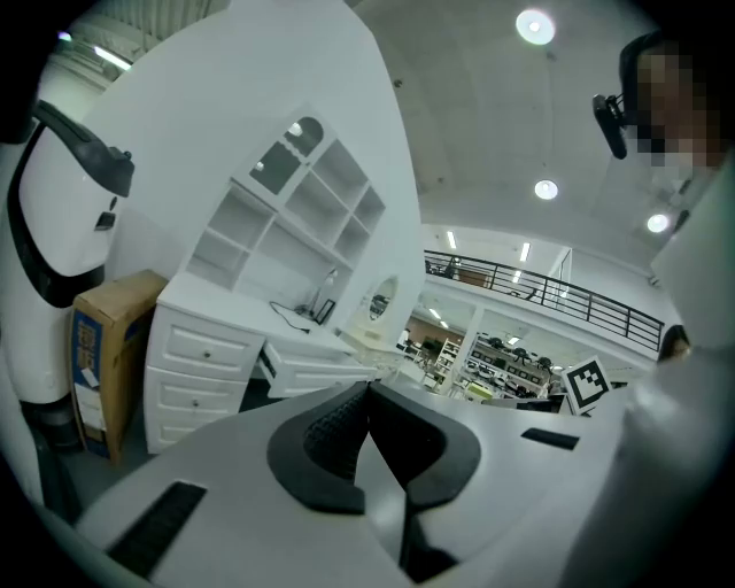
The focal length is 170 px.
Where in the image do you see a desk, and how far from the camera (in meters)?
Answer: <213, 333>, 0.46 m
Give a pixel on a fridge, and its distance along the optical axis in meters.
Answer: I can't tell, because I don't see any fridge.
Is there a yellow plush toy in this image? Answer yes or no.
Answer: No
